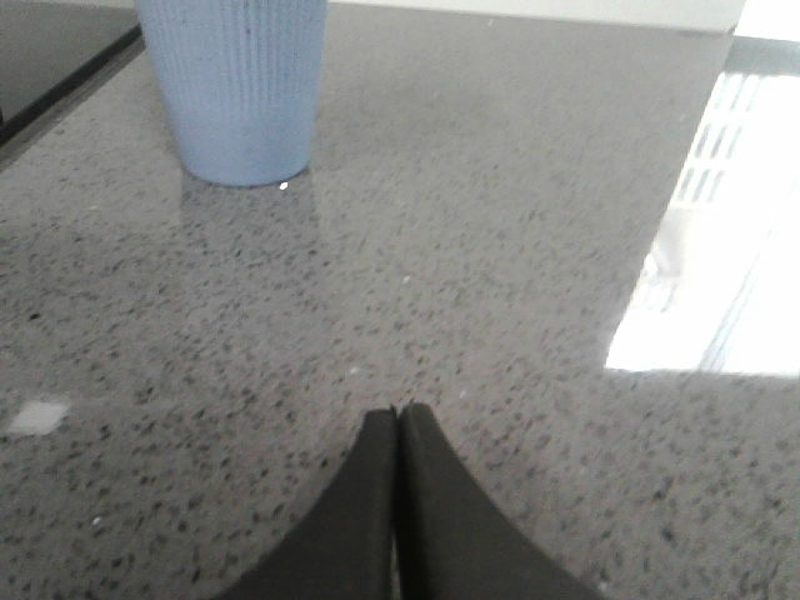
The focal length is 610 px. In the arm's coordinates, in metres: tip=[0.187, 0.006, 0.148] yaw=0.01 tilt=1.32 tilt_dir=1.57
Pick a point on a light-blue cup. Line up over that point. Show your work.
Light-blue cup: at (238, 63)
Going straight down, the gripper lands at: (404, 551)
Error right in the image ≈ -0.058 m
Error up in the image ≈ 0.150 m
Image right, in the arm's axes = (cos(yaw), sin(yaw)) = (cos(0.01), sin(0.01)) = (1.000, 0.010)
Image up, in the arm's axes = (-sin(yaw), cos(yaw)) = (-0.010, 1.000)
Move = error right × image right + error up × image up = -0.058 × (1.000, 0.010) + 0.150 × (-0.010, 1.000) = (-0.060, 0.149) m
Target = tip + move = (0.187, 0.006) + (-0.060, 0.149) = (0.127, 0.155) m
Distance to move = √((-0.060)² + 0.149²) = 0.161 m
Lined up already (within 0.02 m)? 0.161 ≥ 0.02, so no
